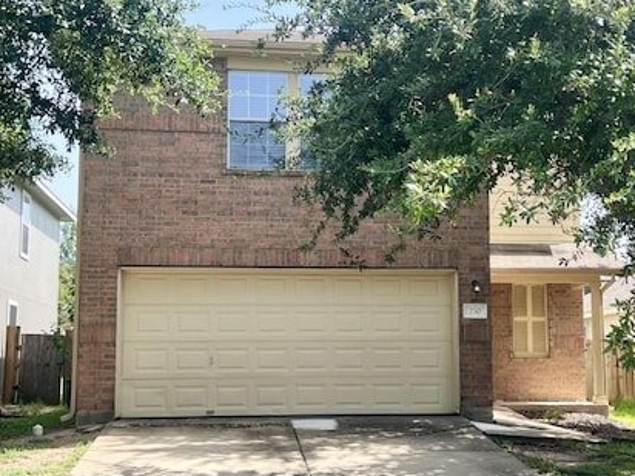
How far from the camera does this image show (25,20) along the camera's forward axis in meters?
8.23

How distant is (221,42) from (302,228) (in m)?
3.00

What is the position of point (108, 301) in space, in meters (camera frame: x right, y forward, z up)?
(-2.98, 12.56, -0.90)

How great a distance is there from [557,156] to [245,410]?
7.93 meters

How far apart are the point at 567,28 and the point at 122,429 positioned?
839cm

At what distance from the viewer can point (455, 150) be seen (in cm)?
615

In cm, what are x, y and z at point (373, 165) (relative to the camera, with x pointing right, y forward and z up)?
(43, 663, 56)

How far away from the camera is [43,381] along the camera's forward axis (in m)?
19.6

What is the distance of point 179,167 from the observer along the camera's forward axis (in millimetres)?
12823

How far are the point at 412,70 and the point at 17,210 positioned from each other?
53.8 feet

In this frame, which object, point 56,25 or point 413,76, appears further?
point 56,25

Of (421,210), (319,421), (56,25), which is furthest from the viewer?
(319,421)

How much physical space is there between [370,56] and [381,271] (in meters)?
5.88

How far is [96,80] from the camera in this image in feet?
30.5

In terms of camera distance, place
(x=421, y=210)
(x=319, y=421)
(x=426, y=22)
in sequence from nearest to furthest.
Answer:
1. (x=421, y=210)
2. (x=426, y=22)
3. (x=319, y=421)

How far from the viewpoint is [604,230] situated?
6248 mm

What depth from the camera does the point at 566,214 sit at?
19.7ft

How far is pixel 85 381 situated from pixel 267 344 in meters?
2.61

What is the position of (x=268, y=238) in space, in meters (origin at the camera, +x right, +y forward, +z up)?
(-0.72, 12.90, 0.00)

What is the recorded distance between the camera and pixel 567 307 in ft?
52.2

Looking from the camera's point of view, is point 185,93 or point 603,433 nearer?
point 185,93

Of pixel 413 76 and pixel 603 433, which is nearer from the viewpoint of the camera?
pixel 413 76

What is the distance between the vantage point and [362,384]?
12996 millimetres
